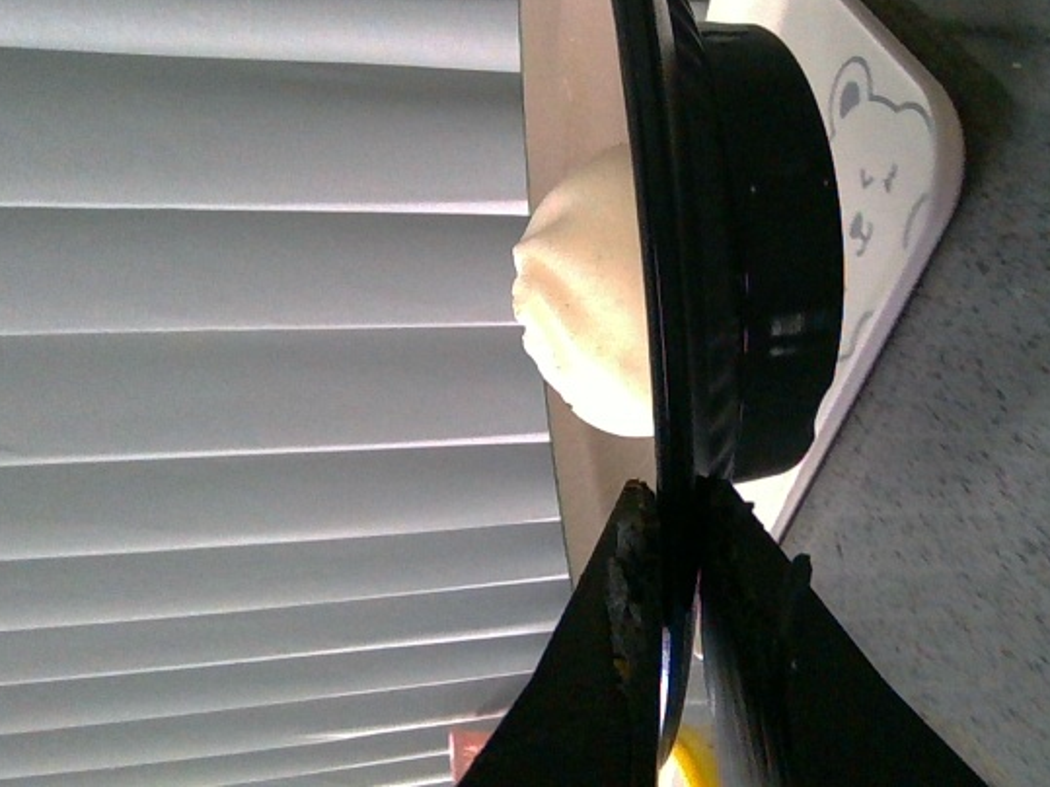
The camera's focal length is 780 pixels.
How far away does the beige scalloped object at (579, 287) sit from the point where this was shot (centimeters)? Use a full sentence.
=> By my estimate, the beige scalloped object at (579, 287) is 16.2 centimetres from the camera.
